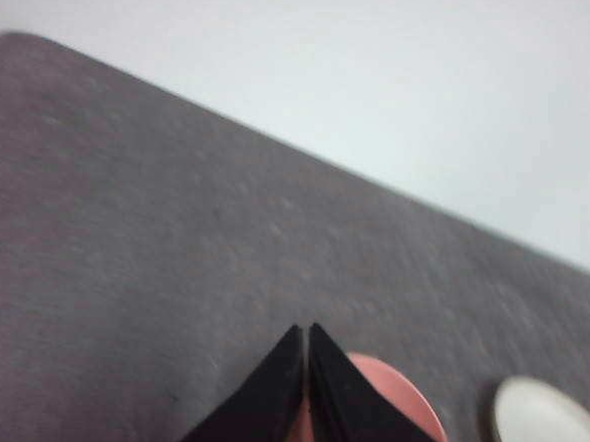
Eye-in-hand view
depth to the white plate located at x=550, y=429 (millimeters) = 501
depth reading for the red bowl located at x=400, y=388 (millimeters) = 384
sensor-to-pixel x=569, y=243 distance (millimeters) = 903
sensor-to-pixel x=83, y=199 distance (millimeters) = 452
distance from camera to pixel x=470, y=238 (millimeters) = 827
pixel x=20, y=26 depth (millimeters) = 660
